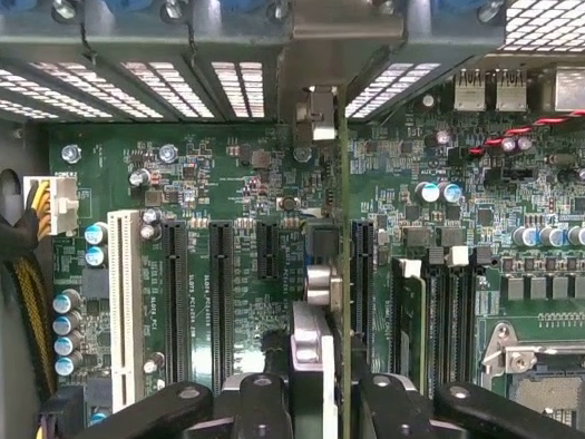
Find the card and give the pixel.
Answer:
[344, 300]

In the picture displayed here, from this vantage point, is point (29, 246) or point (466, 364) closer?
point (29, 246)

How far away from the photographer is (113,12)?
0.265 ft

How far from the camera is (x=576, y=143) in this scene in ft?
0.656

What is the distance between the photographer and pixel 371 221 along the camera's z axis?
0.631 ft

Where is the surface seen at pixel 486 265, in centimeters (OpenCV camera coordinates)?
(8.1, 1.9, 18.5)

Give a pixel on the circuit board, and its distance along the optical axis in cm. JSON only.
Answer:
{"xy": [234, 191], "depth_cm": 19.4}

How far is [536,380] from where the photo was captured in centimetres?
20.5

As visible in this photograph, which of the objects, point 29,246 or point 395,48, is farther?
point 29,246

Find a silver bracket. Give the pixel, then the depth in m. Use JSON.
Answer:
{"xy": [347, 12], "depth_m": 0.083}

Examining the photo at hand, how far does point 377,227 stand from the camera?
19.8 centimetres

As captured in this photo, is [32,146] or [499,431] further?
[32,146]

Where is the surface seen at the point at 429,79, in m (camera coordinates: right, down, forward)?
(0.037, -0.037, 0.116)

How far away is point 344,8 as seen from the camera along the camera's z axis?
0.083 metres

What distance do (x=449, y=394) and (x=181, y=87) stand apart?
0.105 meters

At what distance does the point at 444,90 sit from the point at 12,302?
0.655 ft

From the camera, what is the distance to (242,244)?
0.642ft

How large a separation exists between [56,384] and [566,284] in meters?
0.233

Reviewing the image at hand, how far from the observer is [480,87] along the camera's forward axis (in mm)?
180

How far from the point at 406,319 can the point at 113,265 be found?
0.124m
